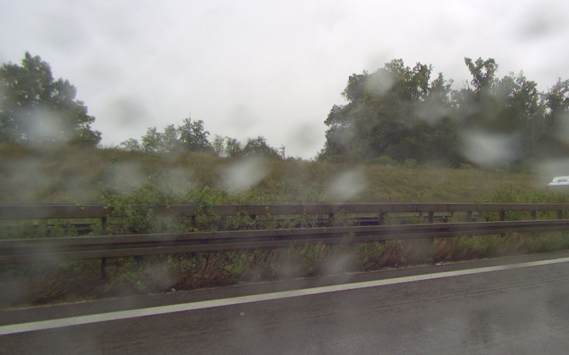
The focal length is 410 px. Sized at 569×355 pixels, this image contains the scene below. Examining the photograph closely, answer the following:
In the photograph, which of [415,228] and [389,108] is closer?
[415,228]

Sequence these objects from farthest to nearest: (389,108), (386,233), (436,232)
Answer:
(389,108)
(436,232)
(386,233)

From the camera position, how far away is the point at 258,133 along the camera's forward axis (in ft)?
213

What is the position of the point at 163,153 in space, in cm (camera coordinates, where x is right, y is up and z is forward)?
(-1062, 207, 3744)

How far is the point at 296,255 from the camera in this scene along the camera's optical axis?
7137mm

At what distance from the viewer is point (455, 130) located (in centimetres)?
7148

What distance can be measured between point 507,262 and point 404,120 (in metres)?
64.1

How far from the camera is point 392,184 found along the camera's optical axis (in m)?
42.0

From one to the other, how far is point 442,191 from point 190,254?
40013mm

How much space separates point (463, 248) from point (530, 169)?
69.1 metres

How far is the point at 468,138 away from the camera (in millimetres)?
66472

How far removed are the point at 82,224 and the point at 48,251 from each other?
2907 mm

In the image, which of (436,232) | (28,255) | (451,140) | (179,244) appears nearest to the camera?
(28,255)

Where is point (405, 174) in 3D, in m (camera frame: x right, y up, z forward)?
(14.09, 0.38, 46.37)

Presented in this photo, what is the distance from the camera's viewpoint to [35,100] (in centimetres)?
4401

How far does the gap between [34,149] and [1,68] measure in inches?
656

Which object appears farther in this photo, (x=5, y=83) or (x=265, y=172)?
(x=5, y=83)

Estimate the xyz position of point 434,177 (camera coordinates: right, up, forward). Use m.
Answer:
(17.82, -0.02, 46.87)

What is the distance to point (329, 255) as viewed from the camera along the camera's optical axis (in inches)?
293

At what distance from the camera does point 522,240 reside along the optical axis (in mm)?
10051

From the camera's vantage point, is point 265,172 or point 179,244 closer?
point 179,244

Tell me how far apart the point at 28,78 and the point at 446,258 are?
4697 centimetres

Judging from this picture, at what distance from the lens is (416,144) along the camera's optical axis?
60.9 m
